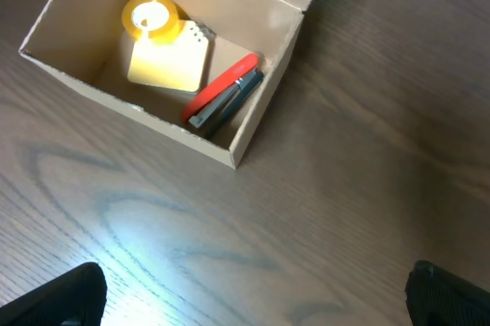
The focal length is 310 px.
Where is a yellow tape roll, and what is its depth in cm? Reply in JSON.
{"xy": [151, 22], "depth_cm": 33.2}
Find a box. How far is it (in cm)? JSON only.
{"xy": [74, 41], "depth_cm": 29.2}
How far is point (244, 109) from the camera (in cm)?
34.2
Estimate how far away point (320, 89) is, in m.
0.353
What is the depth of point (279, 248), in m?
0.331
